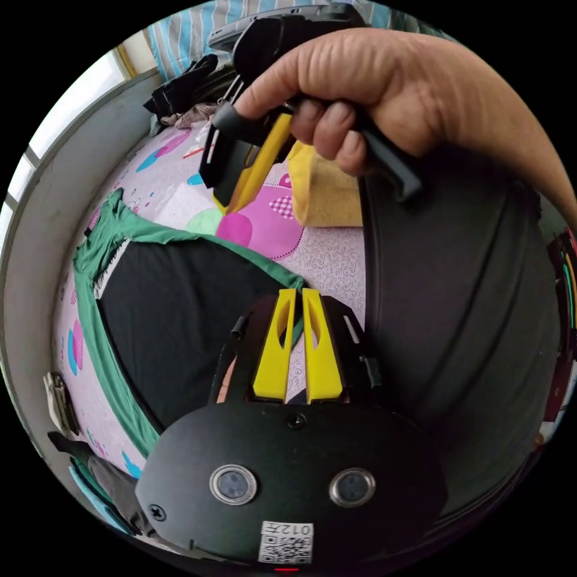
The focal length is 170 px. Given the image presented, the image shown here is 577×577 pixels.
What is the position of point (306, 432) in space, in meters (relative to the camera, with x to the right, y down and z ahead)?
(0.005, 0.045, 0.043)

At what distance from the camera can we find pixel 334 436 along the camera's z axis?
41 millimetres

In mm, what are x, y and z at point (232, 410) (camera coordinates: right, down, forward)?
(-20, 41, 48)

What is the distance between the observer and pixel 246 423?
0.045 metres

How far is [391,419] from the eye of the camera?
4.4cm

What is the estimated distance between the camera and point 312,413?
48 mm

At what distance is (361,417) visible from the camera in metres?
0.046

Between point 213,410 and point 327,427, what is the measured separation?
40 millimetres

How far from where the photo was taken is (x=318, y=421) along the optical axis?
0.151 feet

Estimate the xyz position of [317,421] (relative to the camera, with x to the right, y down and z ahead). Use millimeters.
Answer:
(9, 43, 46)

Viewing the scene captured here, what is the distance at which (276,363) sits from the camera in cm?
7.2

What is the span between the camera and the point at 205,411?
0.046 meters

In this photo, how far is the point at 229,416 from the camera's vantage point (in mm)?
46
